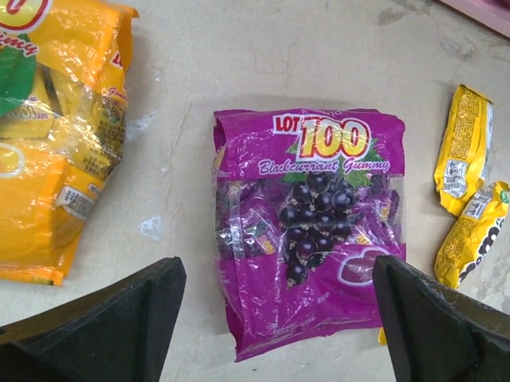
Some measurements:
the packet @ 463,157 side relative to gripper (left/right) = right
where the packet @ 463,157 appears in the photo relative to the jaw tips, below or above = above
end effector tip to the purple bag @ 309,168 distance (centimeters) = 9.8
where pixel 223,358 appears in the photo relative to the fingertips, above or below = below
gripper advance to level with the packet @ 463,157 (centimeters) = 17.9
